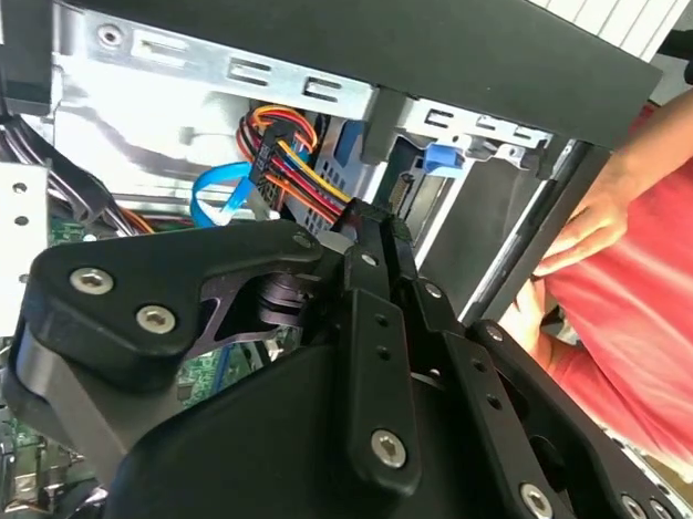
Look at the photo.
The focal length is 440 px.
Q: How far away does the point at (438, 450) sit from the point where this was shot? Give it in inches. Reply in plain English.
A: About 3.0 in from the camera.
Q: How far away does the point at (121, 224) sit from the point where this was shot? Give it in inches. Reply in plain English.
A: About 8.8 in from the camera.
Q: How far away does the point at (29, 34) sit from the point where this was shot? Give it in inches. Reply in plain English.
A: About 3.6 in from the camera.
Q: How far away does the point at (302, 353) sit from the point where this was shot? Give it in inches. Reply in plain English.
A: About 3.3 in from the camera.
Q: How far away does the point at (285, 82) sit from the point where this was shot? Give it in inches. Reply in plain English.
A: About 4.8 in from the camera.
